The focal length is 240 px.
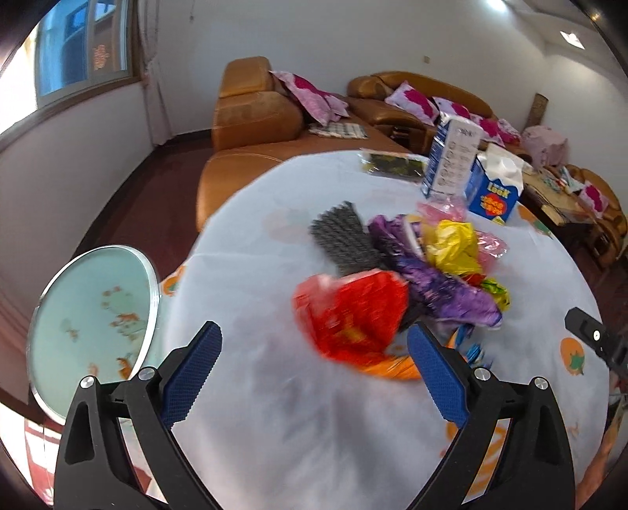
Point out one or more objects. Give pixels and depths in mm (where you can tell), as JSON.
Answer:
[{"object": "yellow bag", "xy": [451, 243], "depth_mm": 168}, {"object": "orange wrapper", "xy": [392, 367], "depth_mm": 140}, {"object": "red bag", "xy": [353, 314], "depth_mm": 138}, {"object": "grey foam net", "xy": [346, 239]}, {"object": "white tablecloth", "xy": [275, 412], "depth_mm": 118}, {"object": "mint bin", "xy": [90, 322]}]

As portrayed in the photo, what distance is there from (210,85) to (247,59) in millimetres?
946

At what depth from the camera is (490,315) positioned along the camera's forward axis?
0.145 metres

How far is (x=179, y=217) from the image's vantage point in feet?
4.279

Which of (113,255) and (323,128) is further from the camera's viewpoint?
(323,128)

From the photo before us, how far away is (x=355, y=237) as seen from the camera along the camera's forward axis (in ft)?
0.650

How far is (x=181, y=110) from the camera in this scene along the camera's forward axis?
184.0 centimetres

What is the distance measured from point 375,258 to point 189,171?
2026 mm

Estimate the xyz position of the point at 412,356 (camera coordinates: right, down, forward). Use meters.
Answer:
(0.046, 0.046, 0.101)

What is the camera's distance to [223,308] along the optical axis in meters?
0.167

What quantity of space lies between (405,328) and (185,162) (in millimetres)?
2297

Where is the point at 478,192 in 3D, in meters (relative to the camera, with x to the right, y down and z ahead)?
(0.245, -0.097, 0.292)

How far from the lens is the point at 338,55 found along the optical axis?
1.833 meters

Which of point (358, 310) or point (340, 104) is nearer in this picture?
point (358, 310)

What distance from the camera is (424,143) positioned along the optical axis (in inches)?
67.82

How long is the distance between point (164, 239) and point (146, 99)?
5.138 feet

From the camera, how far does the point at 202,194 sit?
76.1 centimetres

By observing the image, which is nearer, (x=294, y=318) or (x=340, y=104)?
(x=294, y=318)
